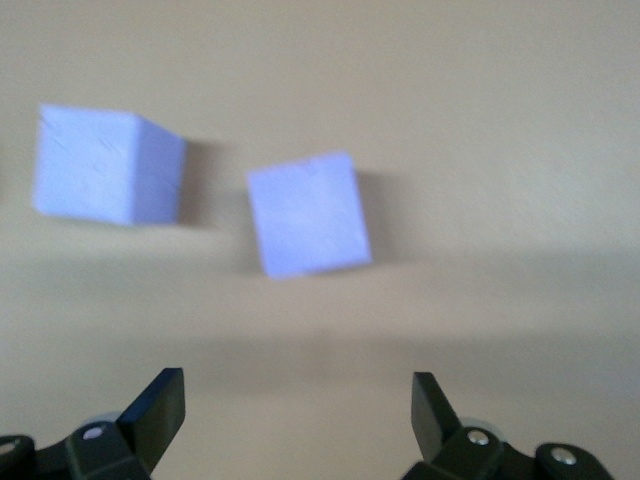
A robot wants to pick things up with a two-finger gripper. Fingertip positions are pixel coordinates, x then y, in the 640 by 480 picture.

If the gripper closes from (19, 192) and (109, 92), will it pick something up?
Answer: No

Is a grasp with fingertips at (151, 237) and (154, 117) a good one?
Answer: Yes

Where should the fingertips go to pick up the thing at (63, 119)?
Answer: [[78, 224], [161, 116]]

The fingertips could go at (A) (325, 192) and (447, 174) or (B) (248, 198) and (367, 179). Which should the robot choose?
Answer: B

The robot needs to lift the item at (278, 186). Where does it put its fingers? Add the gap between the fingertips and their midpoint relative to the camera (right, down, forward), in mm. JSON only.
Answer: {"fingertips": [[252, 231], [377, 205]], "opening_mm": 79, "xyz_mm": [-6, -16, 241]}

